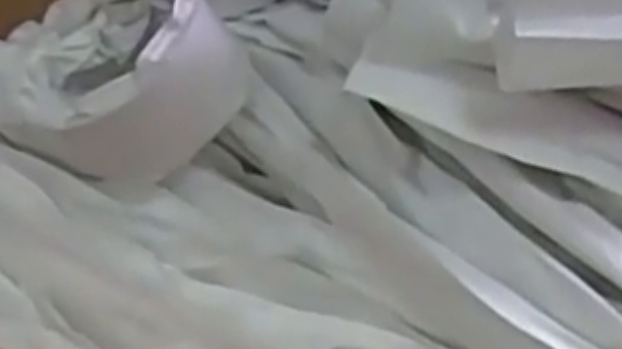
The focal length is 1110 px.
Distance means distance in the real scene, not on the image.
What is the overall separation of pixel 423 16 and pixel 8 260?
20.0 centimetres

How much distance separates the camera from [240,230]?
471 millimetres

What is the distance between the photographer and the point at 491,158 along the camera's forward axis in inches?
16.77

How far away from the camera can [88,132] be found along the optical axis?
46.7 cm

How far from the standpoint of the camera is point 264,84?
50.7cm

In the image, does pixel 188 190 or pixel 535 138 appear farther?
pixel 188 190

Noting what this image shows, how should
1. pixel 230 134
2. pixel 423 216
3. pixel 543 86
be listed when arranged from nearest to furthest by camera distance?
pixel 543 86 → pixel 423 216 → pixel 230 134

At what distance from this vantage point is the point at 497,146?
0.426 m

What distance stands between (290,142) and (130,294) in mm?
91

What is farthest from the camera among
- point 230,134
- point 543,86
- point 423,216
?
point 230,134

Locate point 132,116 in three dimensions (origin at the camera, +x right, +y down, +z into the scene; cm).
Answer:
(-7.4, -2.4, 46.0)

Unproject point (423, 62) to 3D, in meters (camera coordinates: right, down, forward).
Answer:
(0.045, -0.045, 0.448)

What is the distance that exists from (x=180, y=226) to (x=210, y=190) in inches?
0.92

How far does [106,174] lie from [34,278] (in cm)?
5.8

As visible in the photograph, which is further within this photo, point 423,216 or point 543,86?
point 423,216

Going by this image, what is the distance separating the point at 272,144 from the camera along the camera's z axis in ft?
1.539

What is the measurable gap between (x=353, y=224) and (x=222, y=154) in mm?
83

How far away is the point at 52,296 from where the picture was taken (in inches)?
18.22

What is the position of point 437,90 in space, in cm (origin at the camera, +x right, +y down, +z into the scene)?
(4.9, -3.3, 43.7)

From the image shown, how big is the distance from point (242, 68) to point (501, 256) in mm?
150

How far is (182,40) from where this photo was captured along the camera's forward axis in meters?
0.458

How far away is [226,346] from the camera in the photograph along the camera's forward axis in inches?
17.37
